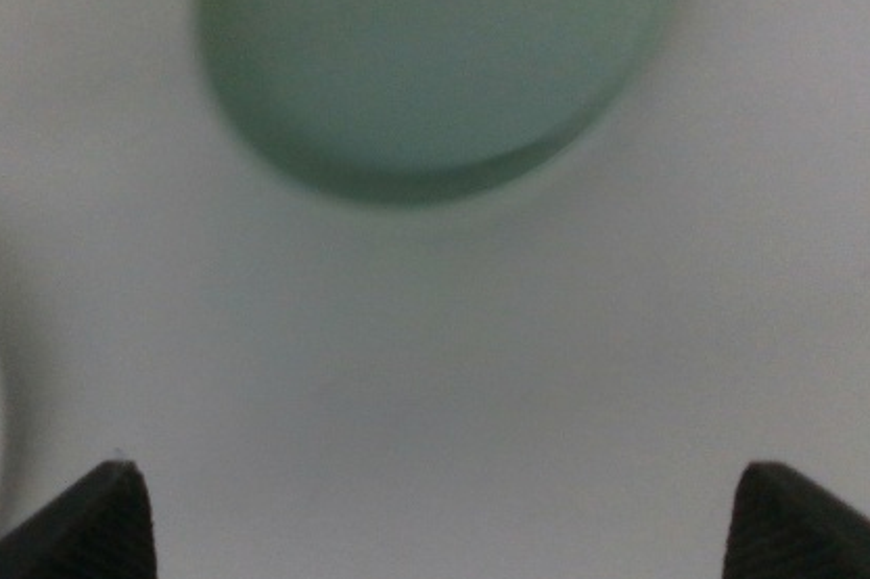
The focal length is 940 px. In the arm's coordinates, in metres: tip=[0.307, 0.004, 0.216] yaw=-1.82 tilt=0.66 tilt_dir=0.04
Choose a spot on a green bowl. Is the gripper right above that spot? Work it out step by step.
Green bowl: pixel (440, 42)
Where the gripper would land: (541, 556)
Gap right in the picture ≈ -0.029 m
Gap up in the picture ≈ 0.193 m
Picture right, in the arm's axes = (cos(yaw), sin(yaw)) = (cos(-1.82), sin(-1.82)) = (-0.247, -0.969)
Picture up, in the arm's axes = (-sin(yaw), cos(yaw)) = (0.969, -0.247)
Move = gap right × picture right + gap up × picture up = -0.029 × (-0.247, -0.969) + 0.193 × (0.969, -0.247) = (0.194, -0.020) m
New position = tip + move = (0.307, 0.004) + (0.194, -0.020) = (0.501, -0.016) m
Length of the move = √(0.194² + (-0.020)²) = 0.195 m
Lined up (within 0.02 m)? 0.195 ≥ 0.02, so no
